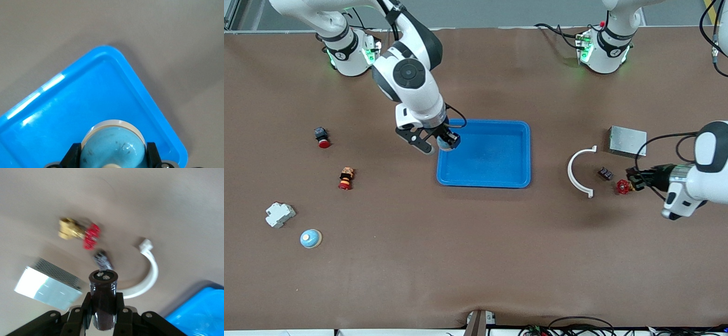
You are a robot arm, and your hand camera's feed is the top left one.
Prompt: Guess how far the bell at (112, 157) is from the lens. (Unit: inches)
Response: approx. 5.1 inches

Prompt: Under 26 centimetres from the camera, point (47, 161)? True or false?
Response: false

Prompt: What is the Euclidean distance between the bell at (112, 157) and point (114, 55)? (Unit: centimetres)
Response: approx. 17.5 centimetres

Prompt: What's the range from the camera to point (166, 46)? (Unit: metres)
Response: approx. 0.290 metres

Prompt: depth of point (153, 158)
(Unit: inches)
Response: approx. 4.8 inches

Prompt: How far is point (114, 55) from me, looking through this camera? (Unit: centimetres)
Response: approx. 27.2 centimetres

